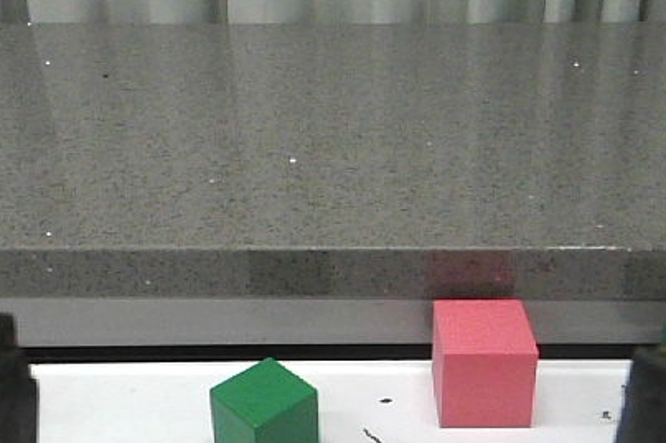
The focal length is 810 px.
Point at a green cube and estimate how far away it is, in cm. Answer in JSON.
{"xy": [266, 407], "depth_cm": 47.4}
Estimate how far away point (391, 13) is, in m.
1.099
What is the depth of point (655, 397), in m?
0.090
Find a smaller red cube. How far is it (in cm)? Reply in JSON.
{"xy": [485, 353], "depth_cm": 49.9}
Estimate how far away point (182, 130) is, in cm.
74.8
